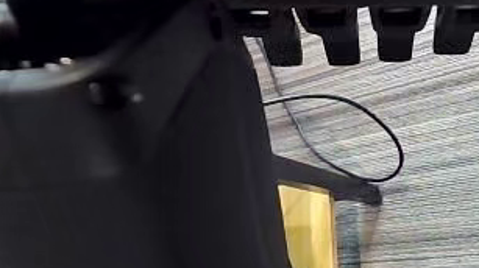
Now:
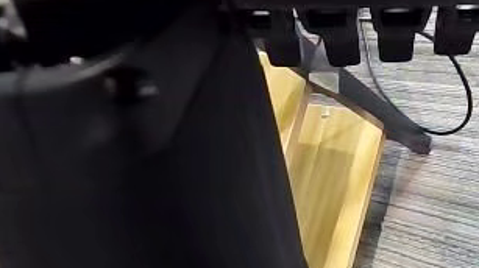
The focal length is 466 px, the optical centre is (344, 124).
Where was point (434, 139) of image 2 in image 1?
[381, 186]
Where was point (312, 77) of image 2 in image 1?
hidden
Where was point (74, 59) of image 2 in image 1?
on the gripper
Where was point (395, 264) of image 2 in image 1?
out of view
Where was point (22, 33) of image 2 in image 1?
on the gripper
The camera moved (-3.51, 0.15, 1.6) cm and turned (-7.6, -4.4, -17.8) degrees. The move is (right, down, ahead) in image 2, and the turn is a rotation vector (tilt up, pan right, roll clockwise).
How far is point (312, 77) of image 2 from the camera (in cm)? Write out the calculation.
In image 1: hidden, so can't triangulate
Depth: about 39.9 cm
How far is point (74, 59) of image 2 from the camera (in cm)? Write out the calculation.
In image 1: it moves with the camera, so can't triangulate
Depth: about 4.7 cm
